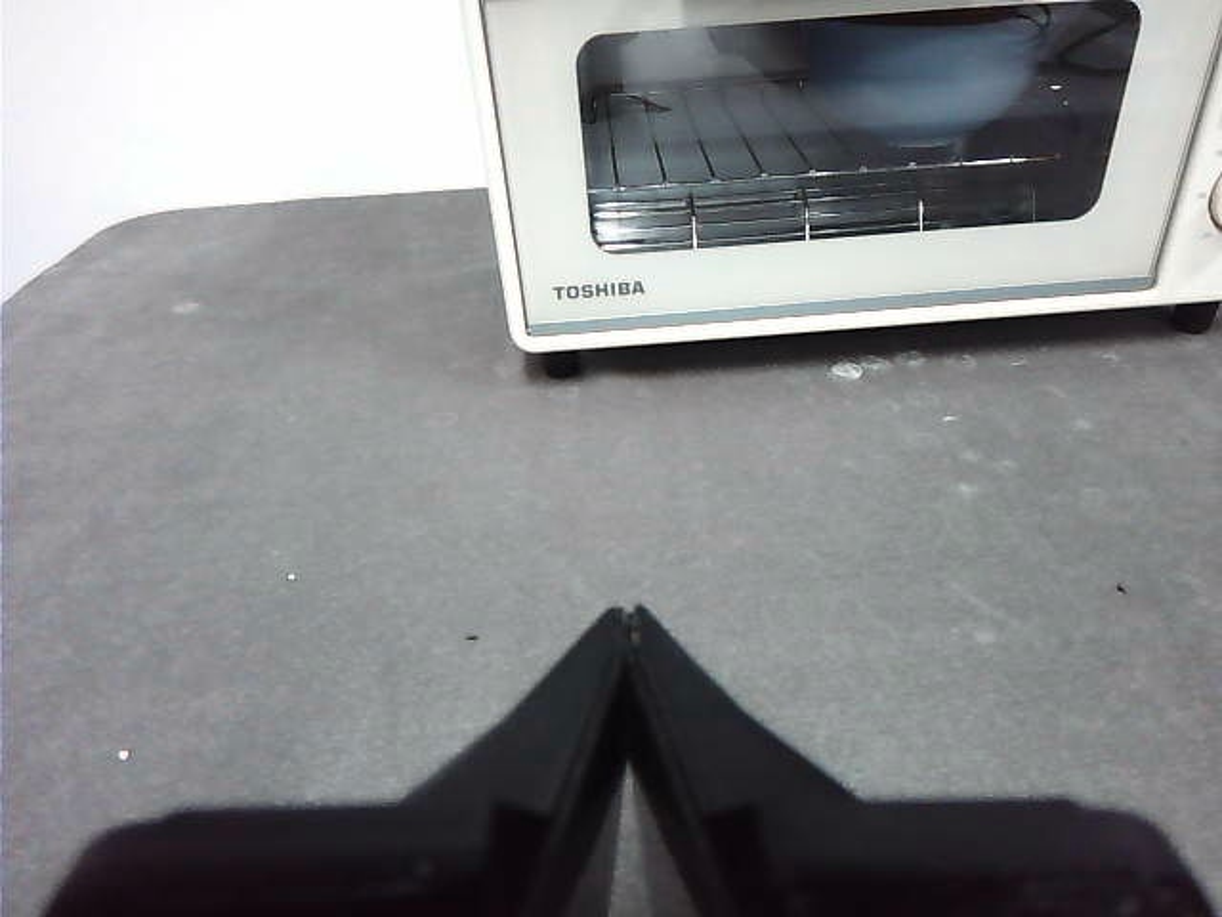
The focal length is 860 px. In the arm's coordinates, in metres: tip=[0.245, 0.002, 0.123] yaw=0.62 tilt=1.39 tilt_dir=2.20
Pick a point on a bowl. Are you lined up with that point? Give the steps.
Bowl: at (917, 79)
Where the gripper would land if lowered vertically: below the picture
Error right in the picture ≈ 0.119 m
Error up in the picture ≈ 0.290 m
Picture right, in the arm's axes = (cos(yaw), sin(yaw)) = (cos(0.62), sin(0.62)) = (0.814, 0.581)
Picture up, in the arm's axes = (-sin(yaw), cos(yaw)) = (-0.581, 0.814)
Move = error right × picture right + error up × picture up = 0.119 × (0.814, 0.581) + 0.290 × (-0.581, 0.814) = (-0.072, 0.305) m
New position = tip + move = (0.245, 0.002) + (-0.072, 0.305) = (0.173, 0.307) m
Distance to move = √((-0.072)² + 0.305²) = 0.313 m
Lined up (within 0.02 m)? 0.313 ≥ 0.02, so no
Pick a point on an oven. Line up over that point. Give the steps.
Oven: at (841, 287)
Where the gripper would land if lowered vertically: below the picture
Error right in the picture ≈ 0.096 m
Error up in the picture ≈ 0.294 m
Picture right, in the arm's axes = (cos(yaw), sin(yaw)) = (cos(0.62), sin(0.62)) = (0.814, 0.581)
Picture up, in the arm's axes = (-sin(yaw), cos(yaw)) = (-0.581, 0.814)
Move = error right × picture right + error up × picture up = 0.096 × (0.814, 0.581) + 0.294 × (-0.581, 0.814) = (-0.093, 0.295) m
New position = tip + move = (0.245, 0.002) + (-0.093, 0.295) = (0.152, 0.297) m
Distance to move = √((-0.093)² + 0.295²) = 0.309 m
Lined up to begin with (within 0.02 m)? 0.309 ≥ 0.02, so no
